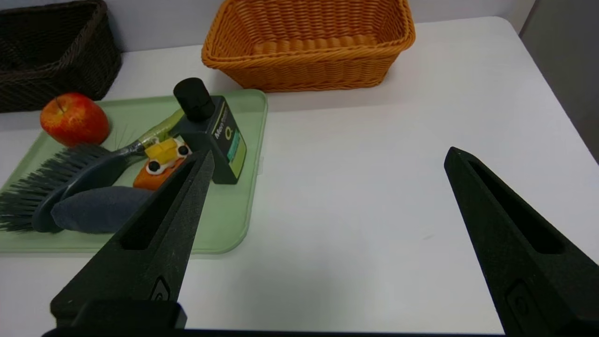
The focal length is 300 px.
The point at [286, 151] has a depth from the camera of 417 millimetres.
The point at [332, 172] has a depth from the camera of 387 millimetres.
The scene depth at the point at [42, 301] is 341 millimetres.
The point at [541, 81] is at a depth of 428 millimetres.
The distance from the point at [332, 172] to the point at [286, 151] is 73 millimetres.
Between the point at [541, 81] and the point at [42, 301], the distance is 697 millimetres.
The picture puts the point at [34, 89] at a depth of 486 millimetres.
